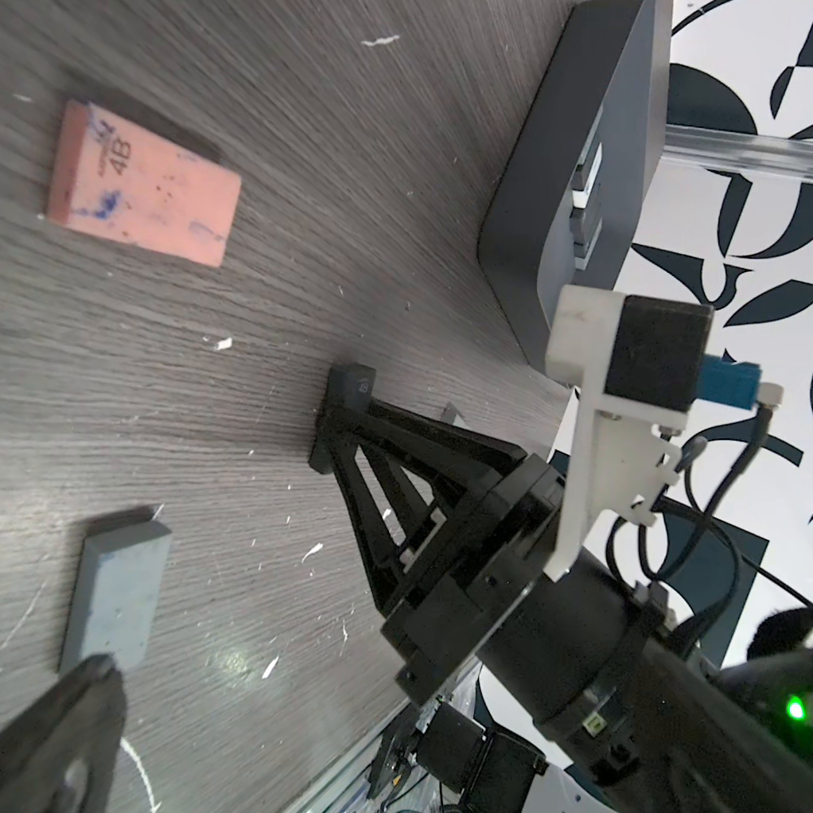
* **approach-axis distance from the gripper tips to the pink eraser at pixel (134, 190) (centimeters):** 6.7
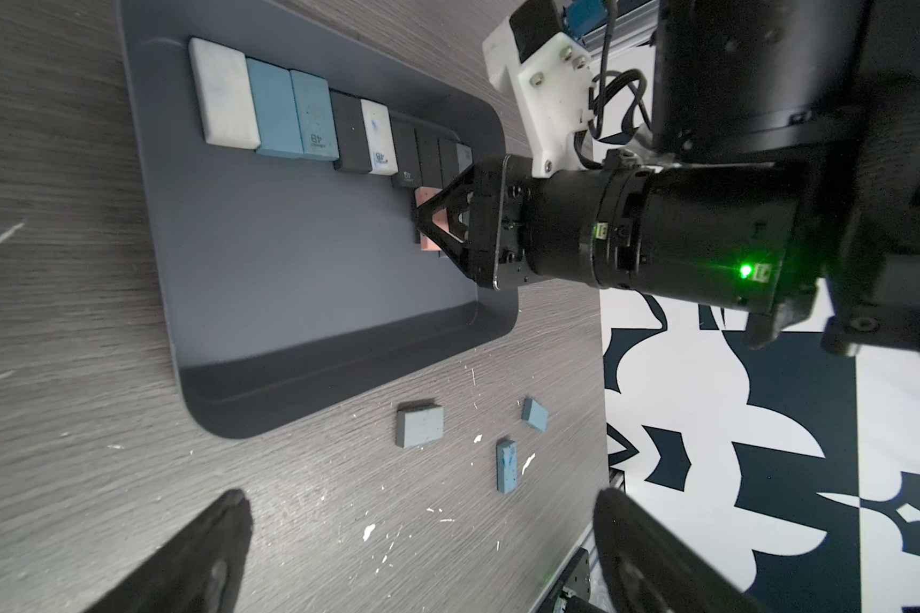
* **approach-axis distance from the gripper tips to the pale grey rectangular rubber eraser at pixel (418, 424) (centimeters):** 15.0
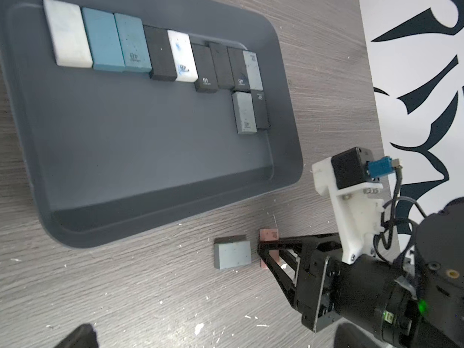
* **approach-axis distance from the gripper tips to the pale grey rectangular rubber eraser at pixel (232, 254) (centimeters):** 15.1
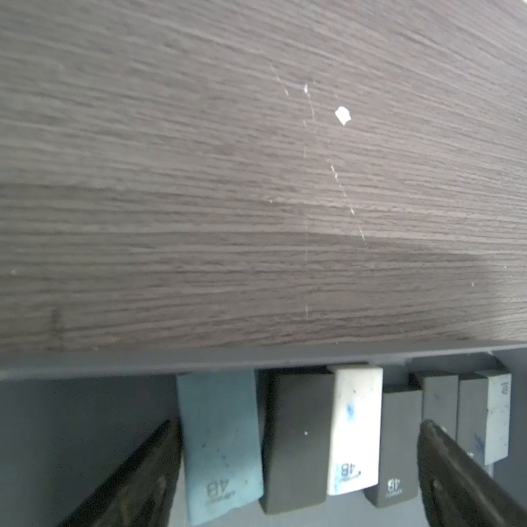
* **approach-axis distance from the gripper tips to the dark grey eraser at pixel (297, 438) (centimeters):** 0.9
